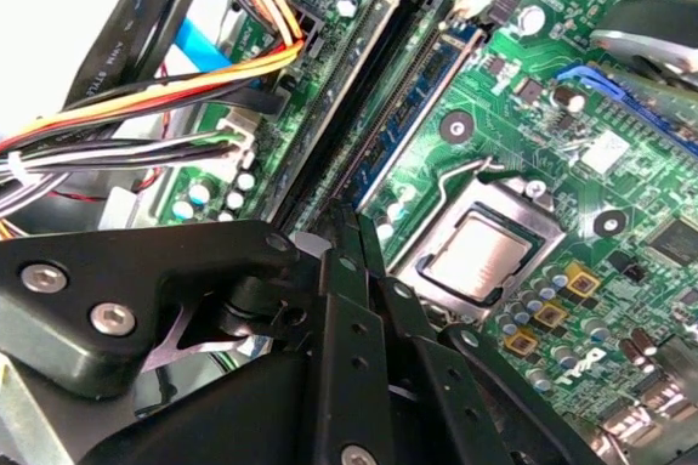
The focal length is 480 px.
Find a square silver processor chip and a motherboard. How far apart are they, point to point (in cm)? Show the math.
Square silver processor chip: pixel (483, 254), depth ≈ 18.9 cm
Motherboard: pixel (475, 108), depth ≈ 16.5 cm
Difference in the image plane ≈ 5.1 cm
Depth difference = 18.9 - 16.5 = 2.4 cm
Total distance = √(difference in the image plane² + depth difference²) = √(5.1² + 2.4²) = 5.6 cm
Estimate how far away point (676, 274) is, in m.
0.197
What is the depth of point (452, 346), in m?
0.120
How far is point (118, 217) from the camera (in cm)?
19.9
